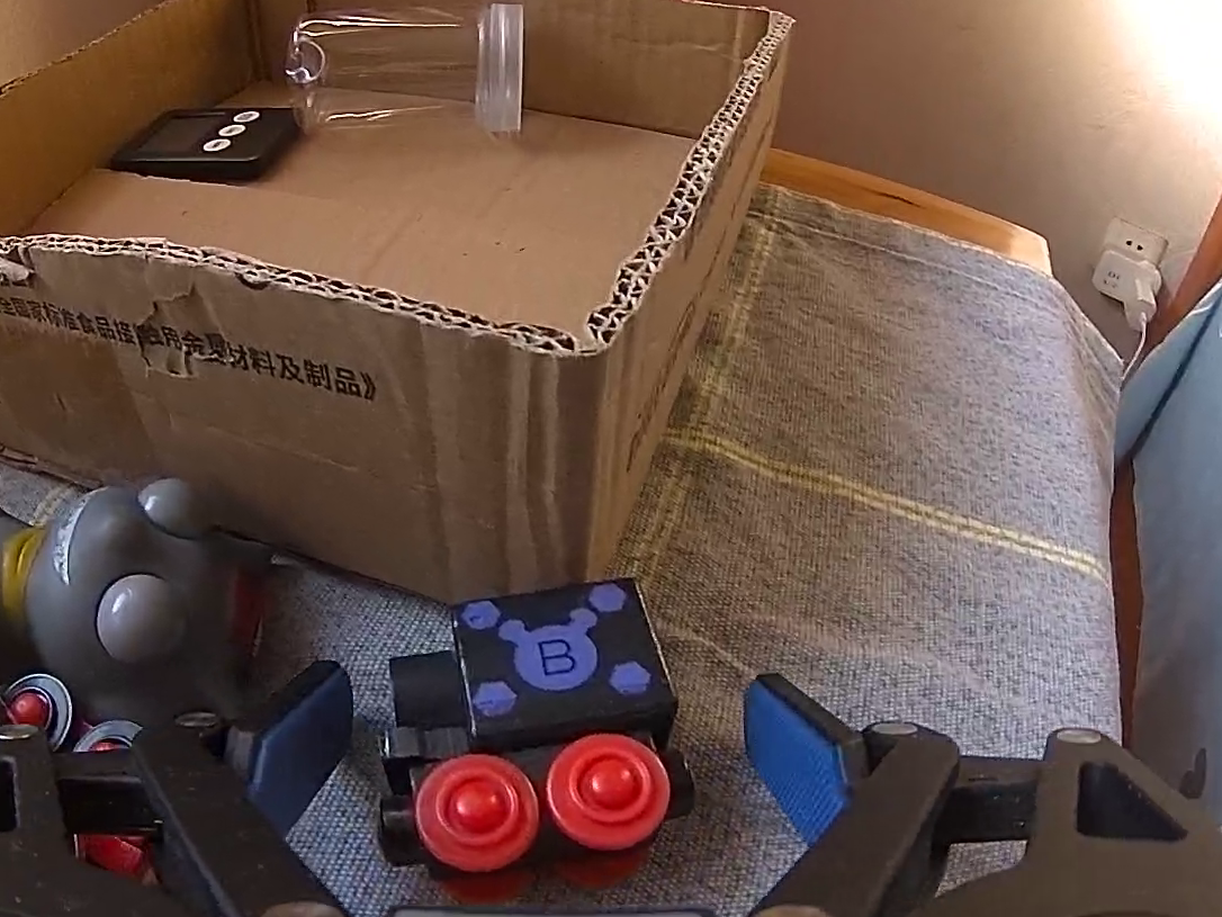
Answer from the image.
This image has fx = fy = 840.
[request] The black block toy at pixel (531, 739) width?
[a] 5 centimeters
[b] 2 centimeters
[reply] a
